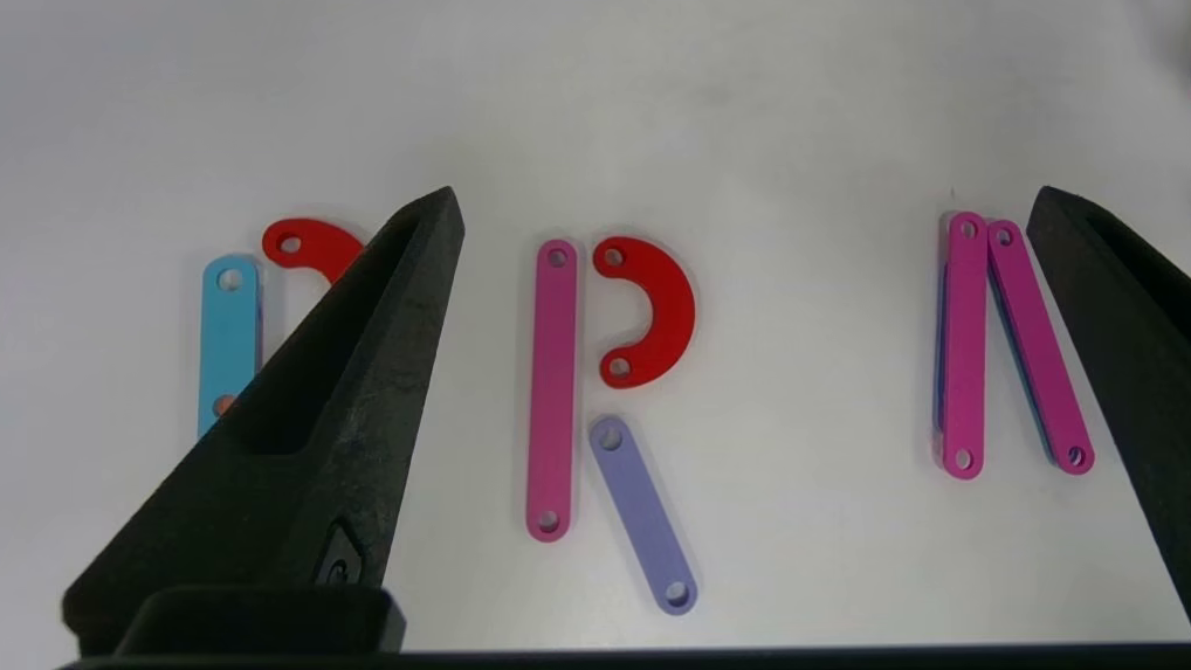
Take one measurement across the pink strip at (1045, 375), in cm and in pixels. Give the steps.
True size ≈ 12.9 cm
Opposite edges: (995, 221), (1078, 474)
Apparent size = √((1078 − 995)² + (474 − 221)²) = 266 px
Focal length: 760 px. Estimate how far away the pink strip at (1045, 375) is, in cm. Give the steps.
Depth = focal length × true size / apparent size = 760 × 12.9 / 266 = 36.9 cm
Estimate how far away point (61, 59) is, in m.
0.323
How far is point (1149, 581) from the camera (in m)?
0.368
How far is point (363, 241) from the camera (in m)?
0.330
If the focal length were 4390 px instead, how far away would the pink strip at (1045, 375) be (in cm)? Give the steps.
Depth = focal length × true size / apparent size = 4390 × 12.9 / 266 = 212.9 cm
